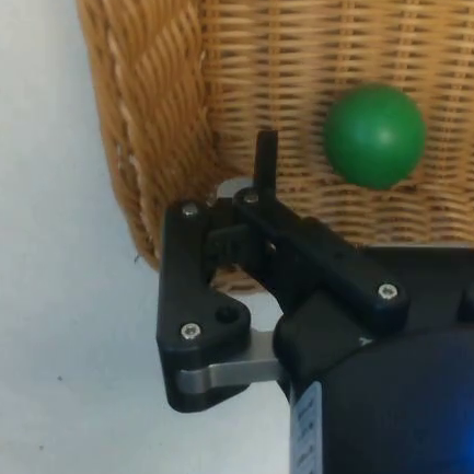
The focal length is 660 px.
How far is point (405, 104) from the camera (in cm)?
27.6
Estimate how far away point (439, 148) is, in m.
0.317
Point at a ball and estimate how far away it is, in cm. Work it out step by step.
Location: (374, 136)
Opposite edges: (368, 187), (379, 84)
Size in the image = √((379 - 368)² + (187 - 84)²) = 104 px
Actual size ≈ 4.4 cm
Depth = focal length · actual size / size in the image = 660 · 4.4 / 104 = 27.9 cm
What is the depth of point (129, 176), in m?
0.266
